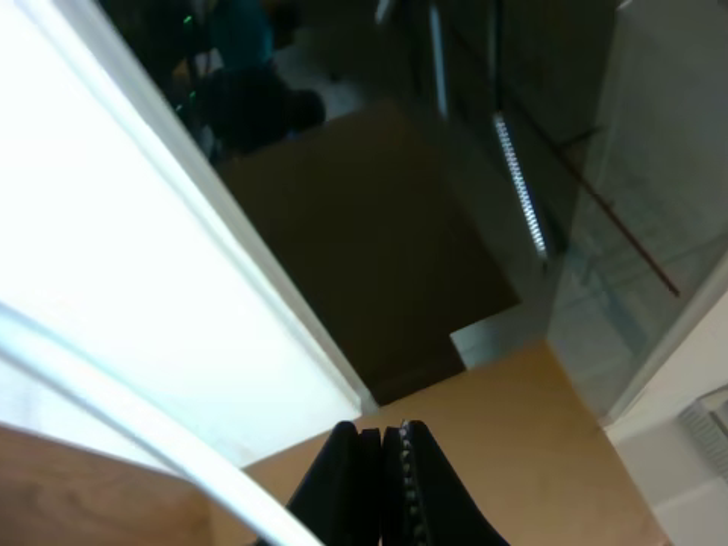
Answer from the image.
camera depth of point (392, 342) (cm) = 118.2
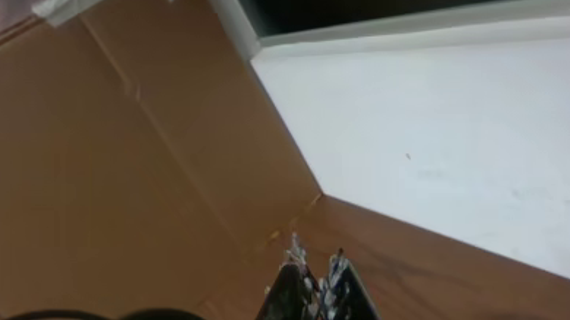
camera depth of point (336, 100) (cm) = 79.5
